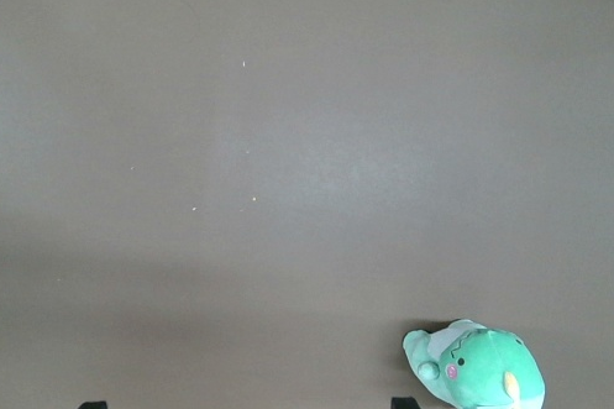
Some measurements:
[INFO] fingertips to the toy near [475, 367] along approach axis: 31.8 centimeters
[INFO] TCP lateral offset to the toy near [475, 367]: 21.4 centimeters to the right
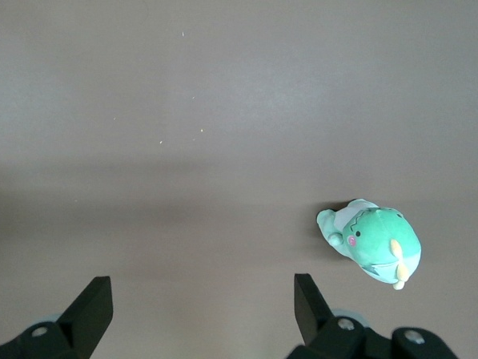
[INFO] fingertips to the toy near [374, 235] along approach axis: 27.0 centimeters
[INFO] TCP lateral offset to the toy near [374, 235]: 23.0 centimeters to the right
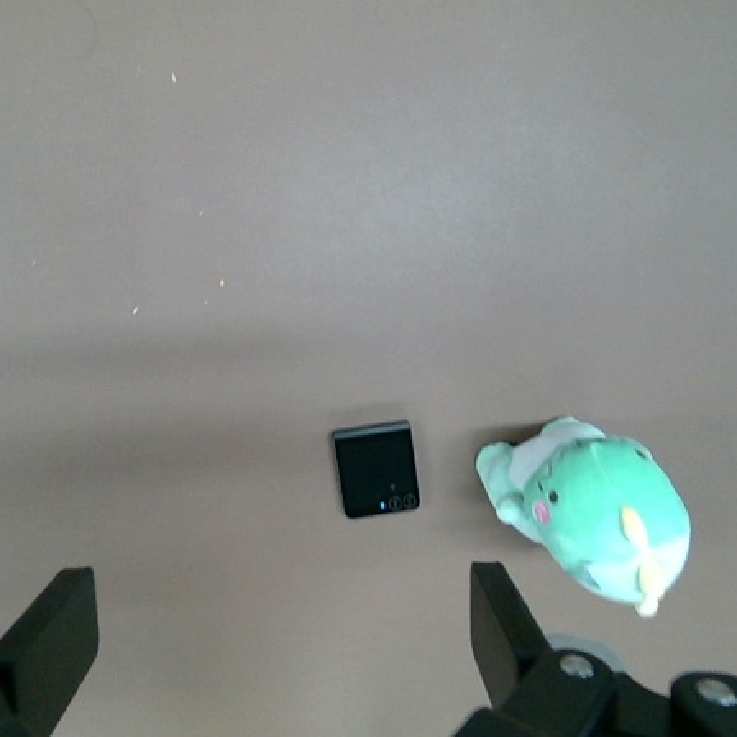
[INFO] fingertips to the toy near [586, 491] along approach axis: 24.6 centimeters
[INFO] TCP lateral offset to the black phone near [375, 453]: 5.9 centimeters to the right
